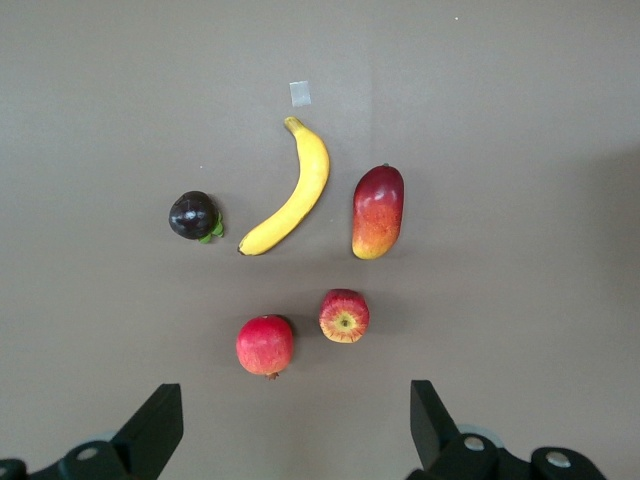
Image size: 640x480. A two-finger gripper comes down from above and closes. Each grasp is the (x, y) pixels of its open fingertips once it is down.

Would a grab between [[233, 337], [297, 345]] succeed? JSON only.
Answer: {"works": true}

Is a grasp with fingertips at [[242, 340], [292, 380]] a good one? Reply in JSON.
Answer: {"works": false, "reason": "finger_hits_object"}

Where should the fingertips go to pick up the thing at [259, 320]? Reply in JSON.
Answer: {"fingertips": [[234, 333], [296, 355]]}

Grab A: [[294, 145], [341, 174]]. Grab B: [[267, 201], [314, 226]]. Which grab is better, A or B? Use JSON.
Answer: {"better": "B", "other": "off_balance"}

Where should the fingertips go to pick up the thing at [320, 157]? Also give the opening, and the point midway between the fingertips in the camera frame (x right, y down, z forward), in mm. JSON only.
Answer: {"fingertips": [[282, 192], [322, 208]], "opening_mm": 57, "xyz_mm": [-28, -58, 516]}

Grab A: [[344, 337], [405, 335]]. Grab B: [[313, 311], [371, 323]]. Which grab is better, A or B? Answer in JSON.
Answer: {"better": "B", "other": "finger_hits_object"}

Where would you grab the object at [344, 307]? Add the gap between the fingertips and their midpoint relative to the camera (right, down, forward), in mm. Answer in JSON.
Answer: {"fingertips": [[312, 315], [376, 310]], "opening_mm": 85, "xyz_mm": [29, 92, 521]}

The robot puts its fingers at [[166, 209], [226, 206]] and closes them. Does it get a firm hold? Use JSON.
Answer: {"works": true}

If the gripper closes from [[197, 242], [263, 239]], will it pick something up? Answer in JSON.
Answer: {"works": false, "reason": "finger_hits_object"}

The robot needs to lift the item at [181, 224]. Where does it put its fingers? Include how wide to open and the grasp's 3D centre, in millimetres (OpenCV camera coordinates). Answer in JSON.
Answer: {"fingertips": [[182, 186], [209, 246]], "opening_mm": 86, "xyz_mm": [-167, -36, 509]}

